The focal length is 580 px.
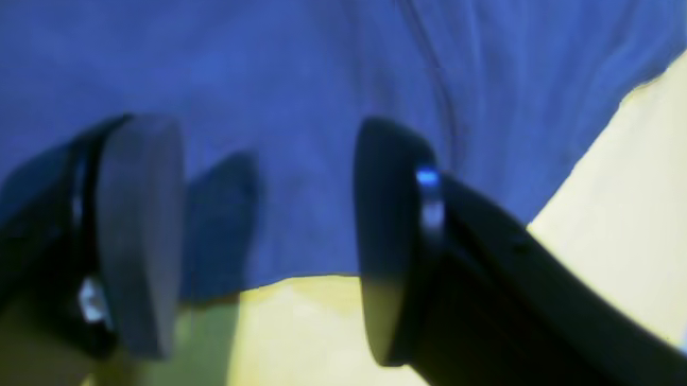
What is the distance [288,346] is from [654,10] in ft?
0.83

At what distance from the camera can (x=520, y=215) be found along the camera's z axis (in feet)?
0.81

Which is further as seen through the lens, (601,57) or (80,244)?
(601,57)

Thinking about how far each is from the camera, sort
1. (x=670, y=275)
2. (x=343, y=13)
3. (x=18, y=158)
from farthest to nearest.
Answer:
1. (x=670, y=275)
2. (x=343, y=13)
3. (x=18, y=158)

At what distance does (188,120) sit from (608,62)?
21.7cm

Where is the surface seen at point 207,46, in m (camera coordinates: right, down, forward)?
(-0.033, -0.035, 0.136)

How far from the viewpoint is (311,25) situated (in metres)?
0.16

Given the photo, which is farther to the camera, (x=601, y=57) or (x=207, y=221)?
(x=601, y=57)

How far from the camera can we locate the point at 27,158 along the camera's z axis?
0.365ft

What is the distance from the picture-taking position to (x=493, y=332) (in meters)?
0.08

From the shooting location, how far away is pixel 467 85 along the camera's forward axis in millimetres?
211

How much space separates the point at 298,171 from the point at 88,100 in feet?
0.21

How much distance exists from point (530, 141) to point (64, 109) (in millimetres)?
185

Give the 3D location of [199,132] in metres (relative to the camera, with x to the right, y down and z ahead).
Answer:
(-0.035, -0.015, 0.138)

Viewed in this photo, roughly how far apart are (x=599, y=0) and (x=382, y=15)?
5.41 inches

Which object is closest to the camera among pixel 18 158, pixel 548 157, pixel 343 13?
pixel 18 158

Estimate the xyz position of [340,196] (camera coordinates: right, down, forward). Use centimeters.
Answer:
(-0.2, 0.1, 17.6)

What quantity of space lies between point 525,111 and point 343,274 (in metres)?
0.11

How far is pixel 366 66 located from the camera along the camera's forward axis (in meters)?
0.17

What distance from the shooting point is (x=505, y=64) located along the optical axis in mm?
225

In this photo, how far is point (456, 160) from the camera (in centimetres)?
21.3

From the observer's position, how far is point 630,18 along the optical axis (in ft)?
0.95
